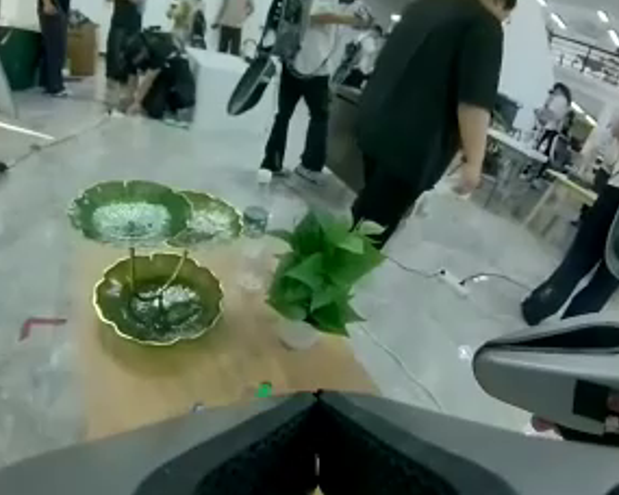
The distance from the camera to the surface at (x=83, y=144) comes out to 1.98 meters.
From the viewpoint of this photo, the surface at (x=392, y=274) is 1.86 meters away.
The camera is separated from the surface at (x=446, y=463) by 0.06 meters.
